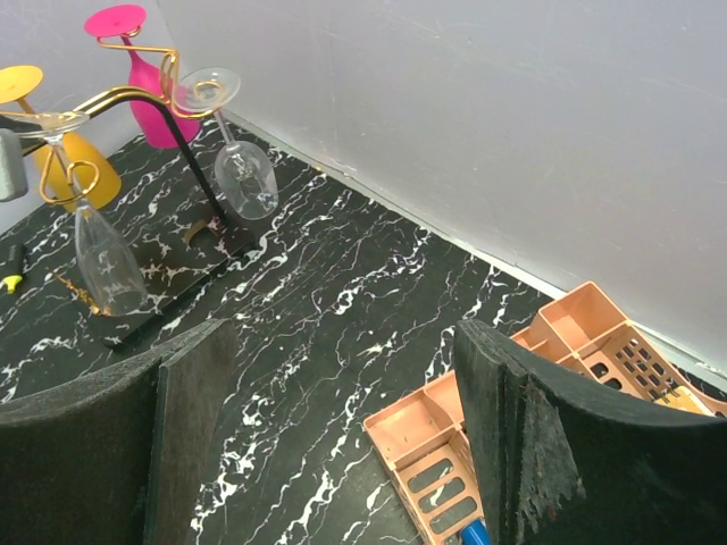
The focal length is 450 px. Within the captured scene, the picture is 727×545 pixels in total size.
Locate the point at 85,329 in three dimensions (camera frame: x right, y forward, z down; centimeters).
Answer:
(-41.1, 65.4, 7.8)

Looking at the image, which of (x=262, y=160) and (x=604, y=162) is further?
(x=262, y=160)

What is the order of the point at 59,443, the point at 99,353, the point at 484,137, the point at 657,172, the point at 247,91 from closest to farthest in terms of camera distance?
1. the point at 59,443
2. the point at 657,172
3. the point at 484,137
4. the point at 99,353
5. the point at 247,91

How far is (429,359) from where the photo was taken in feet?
1.97

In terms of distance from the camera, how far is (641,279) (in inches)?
22.23

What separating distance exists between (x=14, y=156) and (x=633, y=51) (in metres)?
0.49

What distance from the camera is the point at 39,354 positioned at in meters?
0.64

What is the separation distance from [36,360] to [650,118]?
0.82 m

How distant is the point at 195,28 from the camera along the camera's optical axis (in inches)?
31.10

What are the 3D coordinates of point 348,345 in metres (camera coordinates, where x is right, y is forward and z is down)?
(-0.022, 0.617, 0.095)

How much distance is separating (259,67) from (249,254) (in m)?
0.32

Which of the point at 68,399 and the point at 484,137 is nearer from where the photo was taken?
the point at 68,399

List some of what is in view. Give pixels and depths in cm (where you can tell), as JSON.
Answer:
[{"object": "rack", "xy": [136, 98], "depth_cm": 49.8}, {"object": "table", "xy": [341, 430], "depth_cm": 55.8}, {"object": "glass", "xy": [102, 257]}]

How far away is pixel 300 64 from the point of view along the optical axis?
0.68 meters

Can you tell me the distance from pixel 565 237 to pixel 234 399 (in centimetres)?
48.7

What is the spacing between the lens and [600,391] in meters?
0.09

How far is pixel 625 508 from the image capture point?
6.1 centimetres

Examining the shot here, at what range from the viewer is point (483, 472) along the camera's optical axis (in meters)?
0.12
